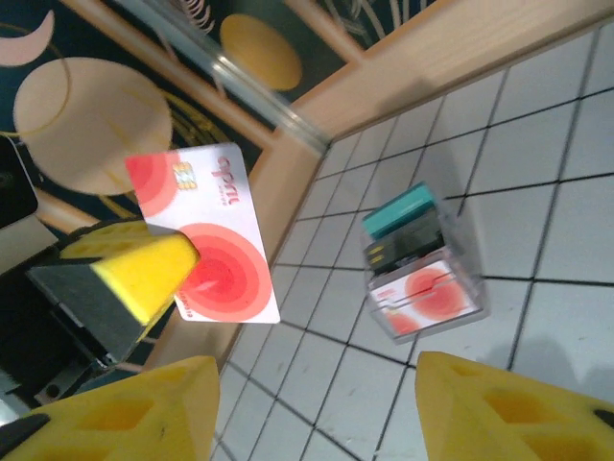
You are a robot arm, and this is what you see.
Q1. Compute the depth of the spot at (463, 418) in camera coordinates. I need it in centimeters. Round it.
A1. ~7 cm

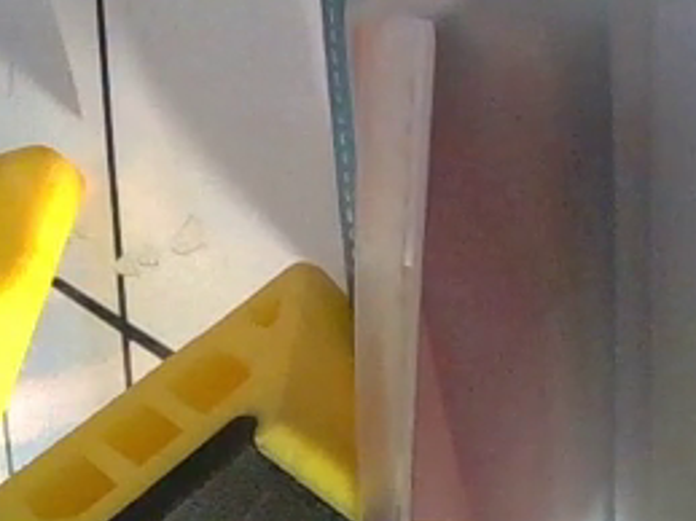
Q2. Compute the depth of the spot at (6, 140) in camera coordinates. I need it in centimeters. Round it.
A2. ~29 cm

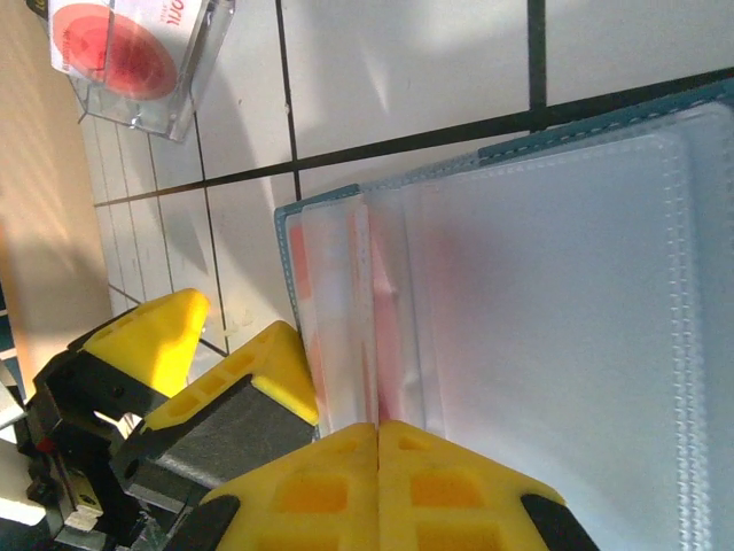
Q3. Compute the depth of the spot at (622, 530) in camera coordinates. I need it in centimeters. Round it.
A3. ~9 cm

